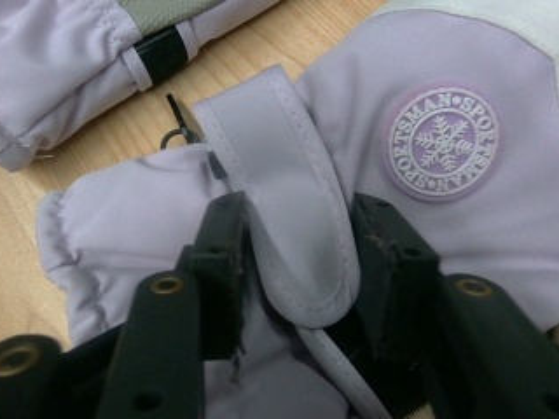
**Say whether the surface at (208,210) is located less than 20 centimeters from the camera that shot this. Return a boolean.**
true

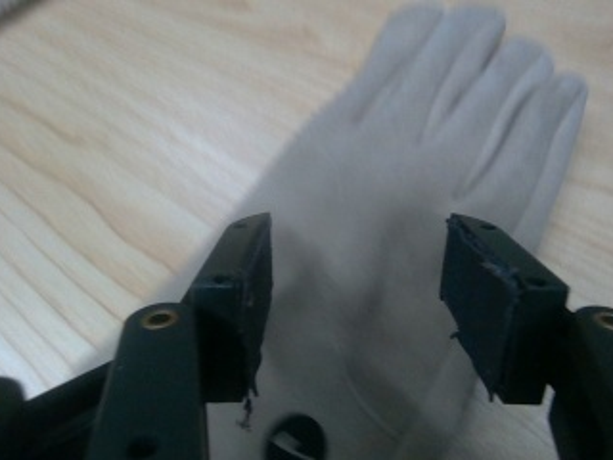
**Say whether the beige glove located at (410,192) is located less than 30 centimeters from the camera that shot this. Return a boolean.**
true

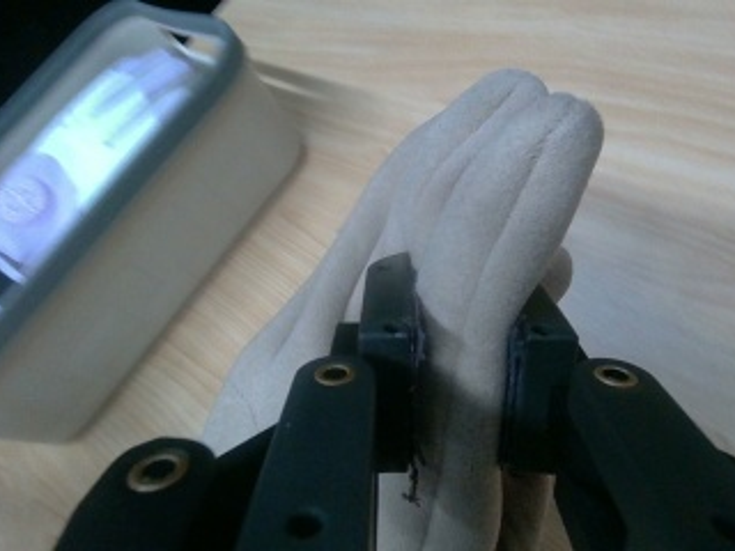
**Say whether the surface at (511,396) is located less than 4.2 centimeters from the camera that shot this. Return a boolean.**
false

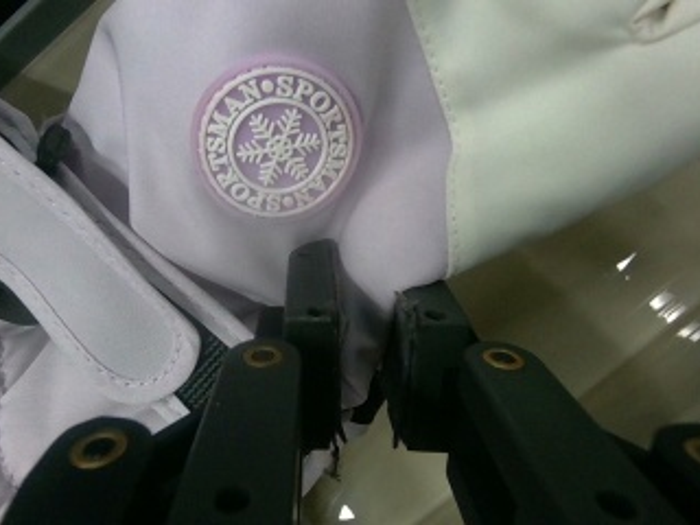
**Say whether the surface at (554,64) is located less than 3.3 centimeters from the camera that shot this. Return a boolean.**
false

